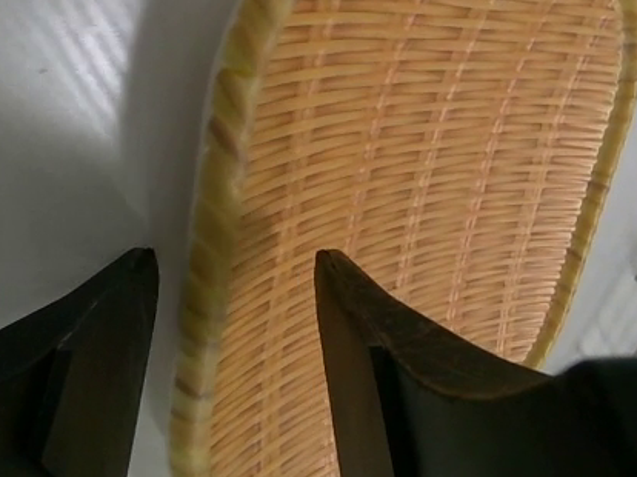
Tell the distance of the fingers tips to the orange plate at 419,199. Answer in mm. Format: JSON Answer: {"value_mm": 74}
